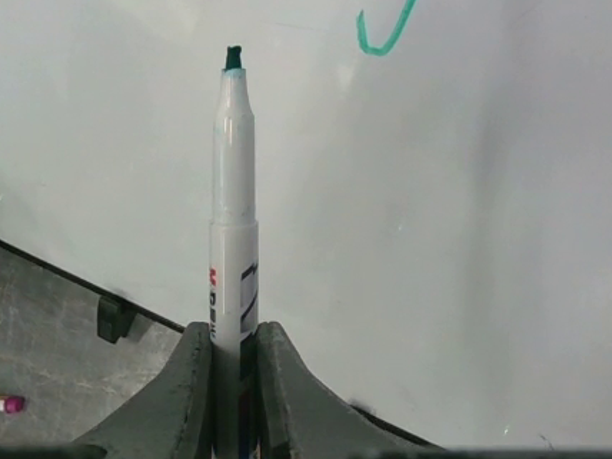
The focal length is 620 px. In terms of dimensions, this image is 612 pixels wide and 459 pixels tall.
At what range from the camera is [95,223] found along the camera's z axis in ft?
1.077

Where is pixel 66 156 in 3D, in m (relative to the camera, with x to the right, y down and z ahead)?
(-0.123, -0.037, 0.308)

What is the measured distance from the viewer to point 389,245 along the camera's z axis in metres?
0.261

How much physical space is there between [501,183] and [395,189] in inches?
1.53

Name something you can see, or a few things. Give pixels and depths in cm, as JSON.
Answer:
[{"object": "marker", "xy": [235, 192], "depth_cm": 12.2}]

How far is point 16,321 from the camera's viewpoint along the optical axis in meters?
0.388

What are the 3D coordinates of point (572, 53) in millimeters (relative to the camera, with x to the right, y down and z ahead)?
(80, -53, 199)

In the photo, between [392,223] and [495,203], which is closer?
[495,203]

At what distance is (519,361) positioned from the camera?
26.7cm

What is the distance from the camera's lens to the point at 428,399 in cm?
30.0

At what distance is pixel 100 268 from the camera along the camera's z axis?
34.7 centimetres

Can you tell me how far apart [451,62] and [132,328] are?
0.838ft

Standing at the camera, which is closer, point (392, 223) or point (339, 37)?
point (339, 37)

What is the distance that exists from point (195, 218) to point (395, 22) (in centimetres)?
13.4

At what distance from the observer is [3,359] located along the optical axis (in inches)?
15.13

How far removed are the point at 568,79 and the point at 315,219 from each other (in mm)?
110

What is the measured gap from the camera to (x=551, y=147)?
21.5cm

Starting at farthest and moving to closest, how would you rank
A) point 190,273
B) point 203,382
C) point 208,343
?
point 190,273 > point 208,343 > point 203,382
